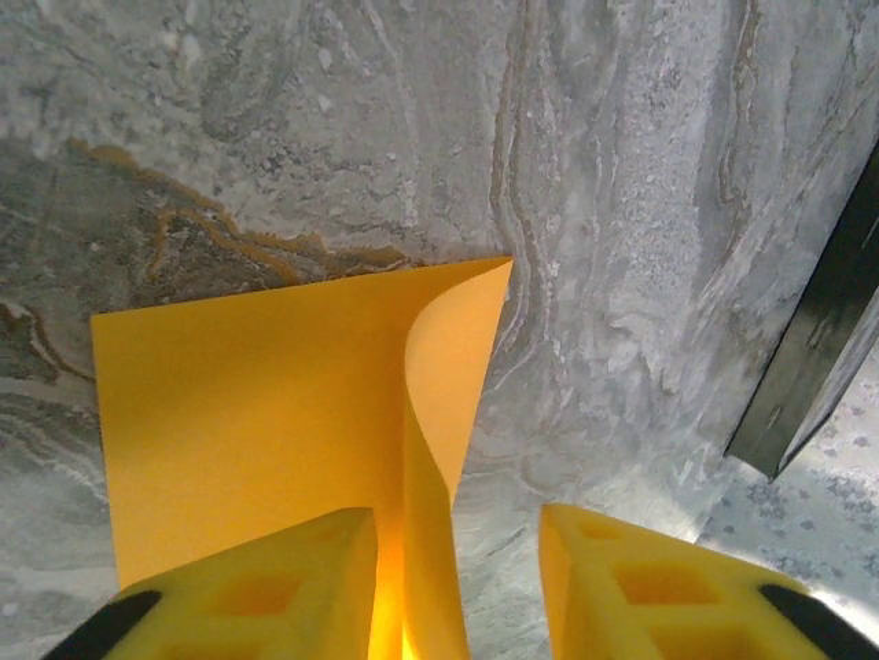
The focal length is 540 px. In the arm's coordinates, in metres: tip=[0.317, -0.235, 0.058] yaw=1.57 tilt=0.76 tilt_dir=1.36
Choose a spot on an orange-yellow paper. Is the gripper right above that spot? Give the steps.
Orange-yellow paper: at (267, 411)
Going straight down, the gripper lands at: (331, 419)
Error right in the picture ≈ -0.012 m
Error up in the picture ≈ 0.009 m
Picture right, in the arm's axes = (cos(yaw), sin(yaw)) = (cos(1.57), sin(1.57)) = (0.001, 1.000)
Picture up, in the arm's axes = (-sin(yaw), cos(yaw)) = (-1.000, 0.001)
Move = error right × picture right + error up × picture up = -0.012 × (0.001, 1.000) + 0.009 × (-1.000, 0.001) = (-0.009, -0.012) m
Target = tip + move = (0.317, -0.235) + (-0.009, -0.012) = (0.308, -0.247) m
Length of the move = √((-0.009)² + (-0.012)²) = 0.015 m
Lined up (within 0.02 m)? 0.015 < 0.02, so yes
